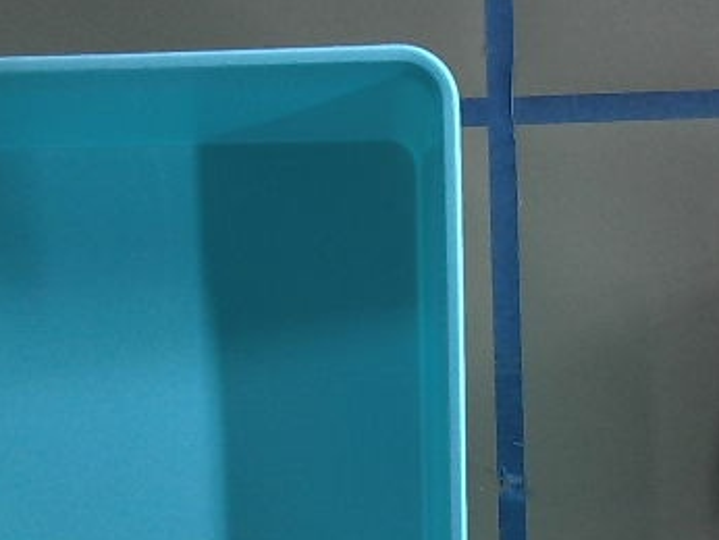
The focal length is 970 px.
### Point column 591, row 244 closer than point column 314, row 82?
no

### What distance separates point column 522, row 295 from the camera? Measure in inches. Just the number.
13.7

### Give me the depth of point column 308, row 235. Measure in inches. Just the number.
13.8

### Compute the depth of point column 474, row 154 in camera coordinates. Measure in inches. Just the number.
13.8

### What depth does the camera see point column 163, row 183 at? Measure in inches. Just the number.
13.9

### Distance from point column 474, row 154 to point column 163, row 183? Measure in inches. Just the number.
4.4

